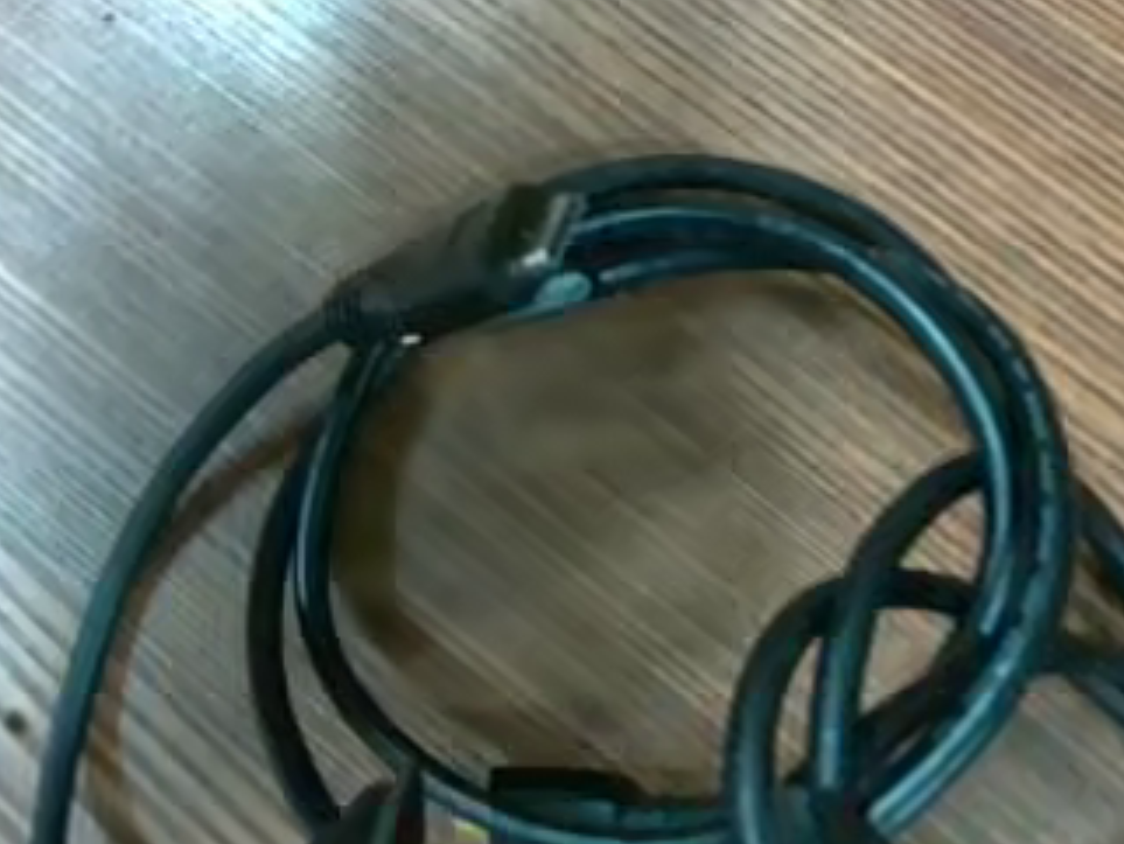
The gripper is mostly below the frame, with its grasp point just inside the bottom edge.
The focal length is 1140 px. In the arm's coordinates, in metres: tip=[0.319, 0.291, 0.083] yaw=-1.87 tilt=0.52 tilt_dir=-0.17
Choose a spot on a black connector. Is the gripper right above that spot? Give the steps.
Black connector: pixel (460, 274)
Going straight down, the gripper lands at: (651, 683)
Gap right in the picture ≈ -0.030 m
Gap up in the picture ≈ 0.065 m
Picture right, in the arm's axes = (cos(yaw), sin(yaw)) = (cos(-1.87), sin(-1.87)) = (-0.295, -0.956)
Picture up, in the arm's axes = (-sin(yaw), cos(yaw)) = (0.956, -0.295)
Move = gap right * picture right + gap up * picture up = -0.030 * (-0.295, -0.956) + 0.065 * (0.956, -0.295) = (0.071, 0.010) m
Target = tip + move = (0.319, 0.291) + (0.071, 0.010) = (0.390, 0.301) m
Length of the move = sqrt(0.071^2 + 0.010^2) = 0.072 m
Lined up (within 0.02 m)? 0.072 >= 0.02, so no
